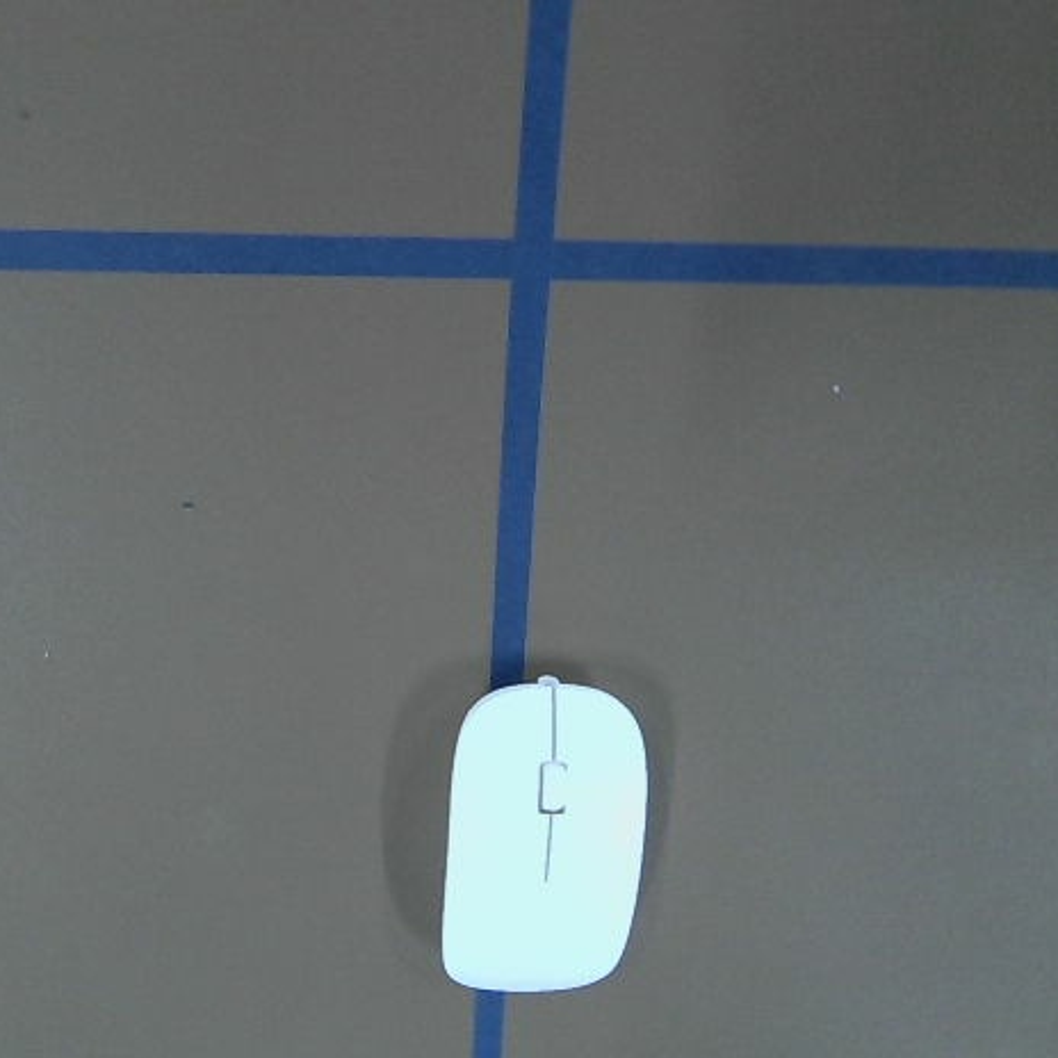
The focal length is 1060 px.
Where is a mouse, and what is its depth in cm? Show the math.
Pixel: (550, 769)
Edges: (447, 830), (643, 840)
Size in pixels = √((643 − 447)² + (840 − 830)²) = 196 px
Physical size ≈ 5.7 cm
Depth = focal length × physical size / size in pixels = 1060 × 5.7 / 196 = 30.8 cm
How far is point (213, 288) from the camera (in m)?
0.27
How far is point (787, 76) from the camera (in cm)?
25.7
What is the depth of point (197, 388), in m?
0.28
